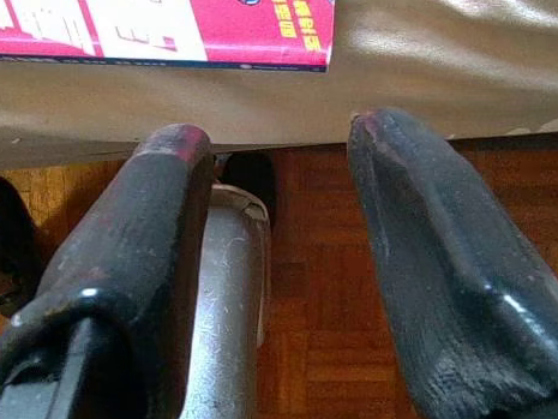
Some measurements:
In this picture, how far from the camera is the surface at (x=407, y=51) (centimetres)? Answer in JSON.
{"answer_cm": 21.2}

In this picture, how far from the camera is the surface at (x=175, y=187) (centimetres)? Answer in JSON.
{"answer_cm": 6.8}

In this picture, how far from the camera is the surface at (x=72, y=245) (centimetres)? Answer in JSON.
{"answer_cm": 6.0}

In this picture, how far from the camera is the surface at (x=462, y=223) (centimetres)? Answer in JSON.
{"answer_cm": 6.2}

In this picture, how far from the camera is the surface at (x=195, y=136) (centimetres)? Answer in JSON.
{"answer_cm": 8.9}

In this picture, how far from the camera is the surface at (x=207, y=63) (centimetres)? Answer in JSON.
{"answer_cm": 20.2}

